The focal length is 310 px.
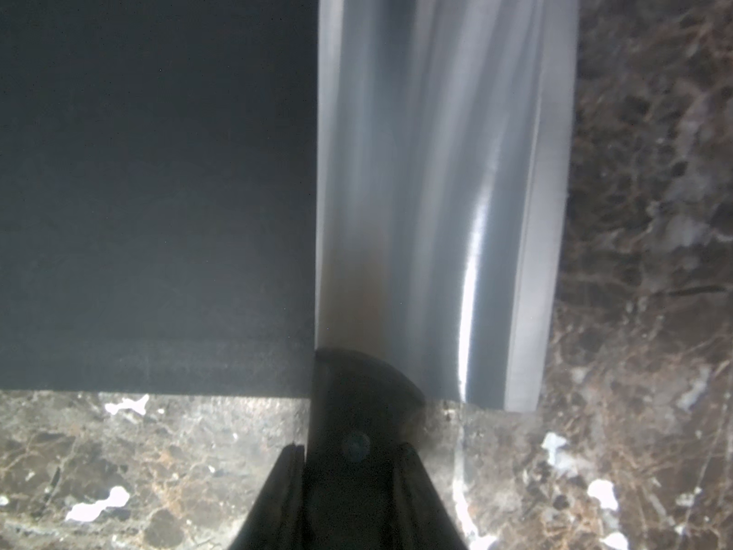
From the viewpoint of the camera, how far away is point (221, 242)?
0.10m

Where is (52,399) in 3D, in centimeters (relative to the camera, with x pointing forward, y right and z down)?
(10.5, -11.7, 4.3)

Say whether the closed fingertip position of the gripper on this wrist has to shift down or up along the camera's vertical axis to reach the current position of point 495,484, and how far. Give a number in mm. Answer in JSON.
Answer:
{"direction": "down", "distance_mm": 22}

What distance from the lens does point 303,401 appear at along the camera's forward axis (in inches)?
4.36

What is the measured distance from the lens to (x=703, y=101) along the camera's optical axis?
109mm

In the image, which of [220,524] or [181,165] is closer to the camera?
[181,165]

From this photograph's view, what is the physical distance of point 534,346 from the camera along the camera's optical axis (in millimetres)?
103

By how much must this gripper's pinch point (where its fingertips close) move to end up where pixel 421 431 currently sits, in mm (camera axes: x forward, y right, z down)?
(21, 27, 2)

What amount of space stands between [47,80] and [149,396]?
0.333ft

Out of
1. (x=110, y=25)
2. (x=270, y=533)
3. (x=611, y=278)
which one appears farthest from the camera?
(x=611, y=278)

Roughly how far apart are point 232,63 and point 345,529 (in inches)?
4.97

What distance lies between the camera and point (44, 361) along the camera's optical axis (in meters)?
0.10

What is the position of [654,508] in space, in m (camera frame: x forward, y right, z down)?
(0.123, 0.108, 0.082)

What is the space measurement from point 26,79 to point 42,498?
141 millimetres

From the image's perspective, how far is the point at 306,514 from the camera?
0.07 metres

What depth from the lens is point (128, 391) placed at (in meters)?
0.11

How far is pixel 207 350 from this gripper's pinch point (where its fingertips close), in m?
0.06

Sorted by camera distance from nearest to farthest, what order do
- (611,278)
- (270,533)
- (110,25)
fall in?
(270,533), (110,25), (611,278)

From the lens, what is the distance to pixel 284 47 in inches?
3.73

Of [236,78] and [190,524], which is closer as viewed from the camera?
[236,78]

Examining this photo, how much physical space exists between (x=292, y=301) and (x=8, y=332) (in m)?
0.10

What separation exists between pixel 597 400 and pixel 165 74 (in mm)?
181

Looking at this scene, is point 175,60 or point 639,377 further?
point 639,377

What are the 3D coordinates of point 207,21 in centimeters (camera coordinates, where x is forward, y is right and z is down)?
(9.2, -4.9, -7.2)

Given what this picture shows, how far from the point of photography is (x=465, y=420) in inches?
4.59

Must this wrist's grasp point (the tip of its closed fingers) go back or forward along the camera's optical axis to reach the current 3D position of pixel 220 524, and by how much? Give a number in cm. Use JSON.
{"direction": "forward", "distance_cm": 2.2}

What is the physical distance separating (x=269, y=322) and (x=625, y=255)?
0.13 meters
